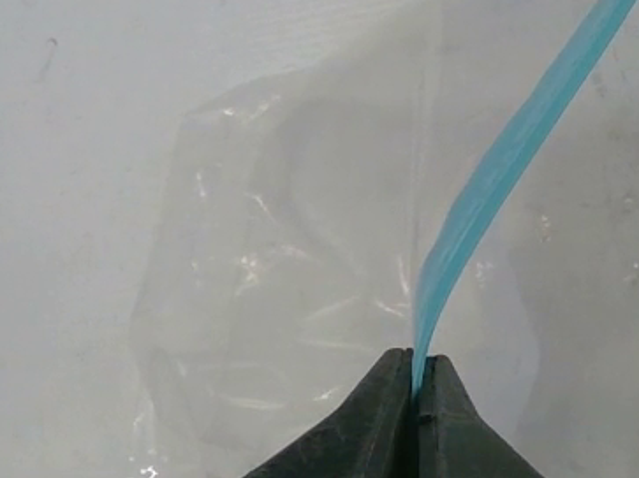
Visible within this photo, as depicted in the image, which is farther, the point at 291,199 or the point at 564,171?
the point at 291,199

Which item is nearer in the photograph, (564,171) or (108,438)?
(564,171)

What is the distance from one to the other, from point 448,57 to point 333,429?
11.35 inches

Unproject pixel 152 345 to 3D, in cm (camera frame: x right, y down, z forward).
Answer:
(-8.0, 5.3, 38.9)

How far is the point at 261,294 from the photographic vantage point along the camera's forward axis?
374mm

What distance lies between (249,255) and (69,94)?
13.0cm

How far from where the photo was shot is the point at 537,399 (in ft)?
1.081

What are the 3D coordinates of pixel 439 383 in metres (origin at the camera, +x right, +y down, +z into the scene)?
(0.019, 0.023, 0.119)

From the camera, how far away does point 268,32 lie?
0.387 meters

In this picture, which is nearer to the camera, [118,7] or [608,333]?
[608,333]

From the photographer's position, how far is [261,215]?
37.7 centimetres

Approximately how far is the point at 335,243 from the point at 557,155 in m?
0.110

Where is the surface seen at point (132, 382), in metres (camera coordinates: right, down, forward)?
(-0.090, 0.071, 0.391)

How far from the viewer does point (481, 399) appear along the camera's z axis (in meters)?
0.337

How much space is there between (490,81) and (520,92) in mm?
15

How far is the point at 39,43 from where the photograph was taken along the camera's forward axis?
0.426m

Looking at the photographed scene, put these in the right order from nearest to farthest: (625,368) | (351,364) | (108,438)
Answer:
(625,368), (351,364), (108,438)

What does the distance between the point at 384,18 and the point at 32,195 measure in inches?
7.91

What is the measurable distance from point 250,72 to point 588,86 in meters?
0.163

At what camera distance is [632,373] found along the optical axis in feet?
1.043

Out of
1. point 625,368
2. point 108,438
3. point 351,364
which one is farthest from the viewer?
point 108,438

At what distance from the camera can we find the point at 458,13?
14.14 inches

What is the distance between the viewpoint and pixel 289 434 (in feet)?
1.196
